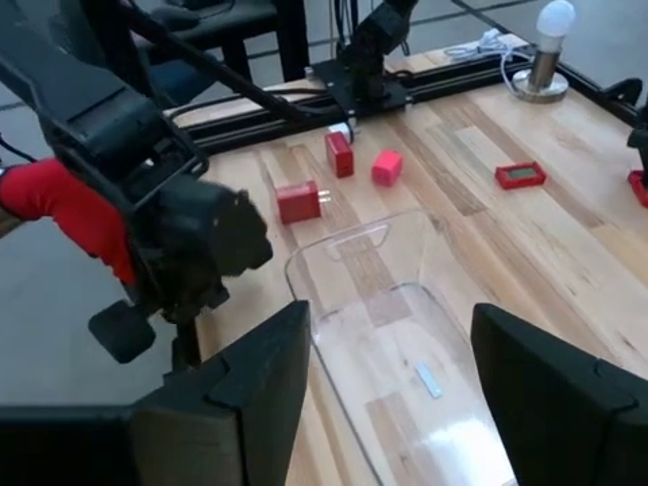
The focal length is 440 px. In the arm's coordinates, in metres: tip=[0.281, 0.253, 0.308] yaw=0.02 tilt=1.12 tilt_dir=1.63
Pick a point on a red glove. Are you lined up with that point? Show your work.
Red glove: pixel (41, 191)
Spot straight below the gripper: below the image
Offset right in the image ≈ -0.266 m
Offset up in the image ≈ 0.204 m
Image right, in the arm's axes = (cos(yaw), sin(yaw)) = (cos(0.02), sin(0.02)) = (1.000, 0.020)
Image up, in the arm's axes = (-sin(yaw), cos(yaw)) = (-0.020, 1.000)
Move = offset right × image right + offset up × image up = -0.266 × (1.000, 0.020) + 0.204 × (-0.020, 1.000) = (-0.270, 0.199) m
New position = tip + move = (0.281, 0.253) + (-0.270, 0.199) = (0.011, 0.452) m
Distance to move = √((-0.270)² + 0.199²) = 0.335 m
Lined up (within 0.02 m)? 0.335 ≥ 0.02, so no
